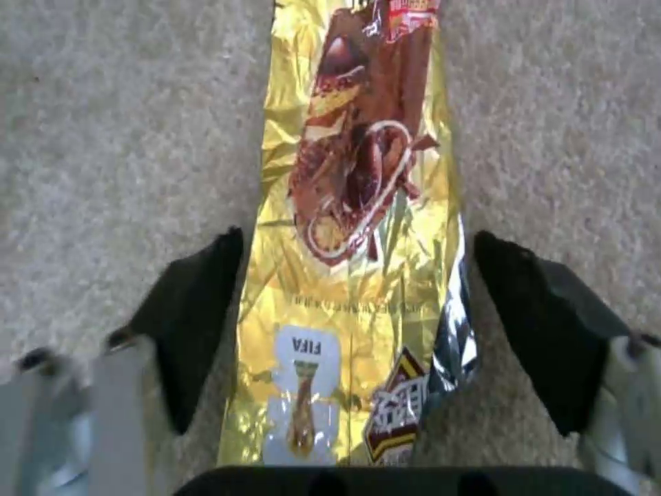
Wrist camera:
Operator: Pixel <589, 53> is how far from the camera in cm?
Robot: Approximately 14.2 centimeters.
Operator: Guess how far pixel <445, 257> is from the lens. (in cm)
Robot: The depth is 10.9 centimeters.
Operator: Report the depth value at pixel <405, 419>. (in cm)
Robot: About 10.2 centimeters.
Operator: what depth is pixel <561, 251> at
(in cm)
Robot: About 12.6 centimeters from the camera.
